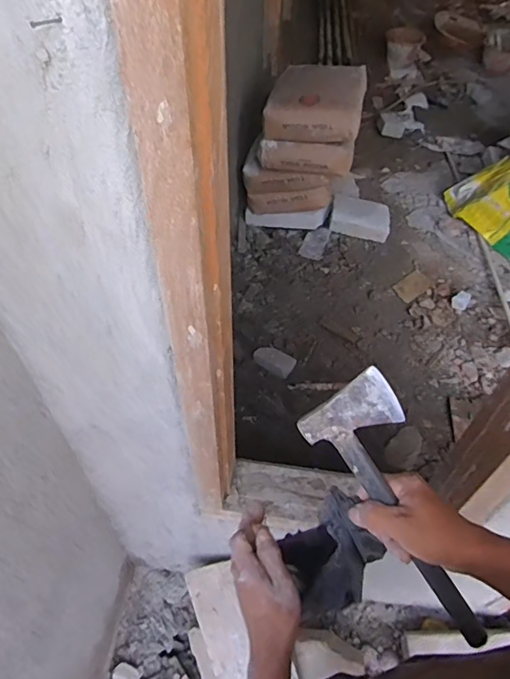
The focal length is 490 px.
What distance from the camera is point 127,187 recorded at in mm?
407

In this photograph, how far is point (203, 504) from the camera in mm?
916

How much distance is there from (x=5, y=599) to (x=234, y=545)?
0.372 meters

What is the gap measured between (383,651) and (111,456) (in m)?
0.903

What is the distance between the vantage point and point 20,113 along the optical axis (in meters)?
0.369

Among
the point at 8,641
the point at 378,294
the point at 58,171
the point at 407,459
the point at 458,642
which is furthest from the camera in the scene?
the point at 378,294

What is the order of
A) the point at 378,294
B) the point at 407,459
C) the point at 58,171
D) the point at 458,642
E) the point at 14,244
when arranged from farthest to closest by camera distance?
1. the point at 378,294
2. the point at 407,459
3. the point at 458,642
4. the point at 14,244
5. the point at 58,171

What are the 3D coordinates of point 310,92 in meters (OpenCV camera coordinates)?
(0.206, -0.911, 1.805)

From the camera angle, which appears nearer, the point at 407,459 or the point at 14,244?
the point at 14,244

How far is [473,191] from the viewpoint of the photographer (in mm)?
2254

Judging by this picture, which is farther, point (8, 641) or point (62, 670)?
point (62, 670)

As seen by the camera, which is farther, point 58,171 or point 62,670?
point 62,670

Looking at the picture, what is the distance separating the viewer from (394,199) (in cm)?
240.5

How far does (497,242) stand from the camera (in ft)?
7.087

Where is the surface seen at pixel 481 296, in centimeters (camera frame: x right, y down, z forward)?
(91.4, -17.5, 197.2)

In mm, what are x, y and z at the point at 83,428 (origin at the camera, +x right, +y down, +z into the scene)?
(-261, 136, 747)

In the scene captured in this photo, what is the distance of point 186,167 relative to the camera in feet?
1.258

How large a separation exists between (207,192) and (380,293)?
162.4 cm

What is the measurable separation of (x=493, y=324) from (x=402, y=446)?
683 millimetres

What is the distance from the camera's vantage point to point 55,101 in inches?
14.12

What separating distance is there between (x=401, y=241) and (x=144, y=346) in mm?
1842

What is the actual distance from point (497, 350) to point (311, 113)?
110.3 centimetres

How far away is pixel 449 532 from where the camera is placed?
0.431 m
